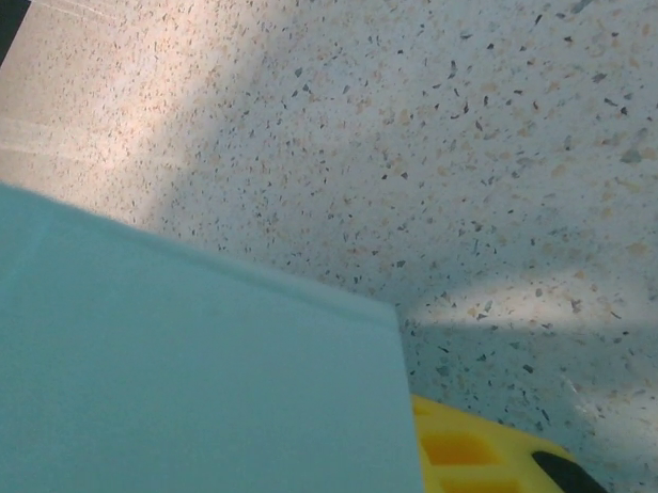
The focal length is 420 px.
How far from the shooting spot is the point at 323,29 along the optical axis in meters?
0.173

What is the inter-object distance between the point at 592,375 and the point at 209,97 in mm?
213

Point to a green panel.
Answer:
[192, 388]

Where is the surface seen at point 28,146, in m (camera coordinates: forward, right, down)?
(0.465, -0.334, -0.111)

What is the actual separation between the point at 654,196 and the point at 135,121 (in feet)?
0.959

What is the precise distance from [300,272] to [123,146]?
0.649 feet

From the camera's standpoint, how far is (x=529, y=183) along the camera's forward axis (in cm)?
12.1

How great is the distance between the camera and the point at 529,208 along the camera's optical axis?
0.121 meters

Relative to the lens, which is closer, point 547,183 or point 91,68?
point 547,183

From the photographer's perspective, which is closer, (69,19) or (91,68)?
(91,68)

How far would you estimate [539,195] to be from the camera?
11.9 centimetres

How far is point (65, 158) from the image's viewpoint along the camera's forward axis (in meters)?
0.383

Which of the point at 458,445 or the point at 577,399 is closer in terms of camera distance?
the point at 458,445

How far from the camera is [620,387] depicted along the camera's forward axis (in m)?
0.106

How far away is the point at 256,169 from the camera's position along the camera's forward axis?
0.202 m

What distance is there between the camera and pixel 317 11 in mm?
175

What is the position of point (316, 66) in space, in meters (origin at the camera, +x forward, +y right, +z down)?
(0.175, -0.005, -0.075)

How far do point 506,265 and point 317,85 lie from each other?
0.347 feet
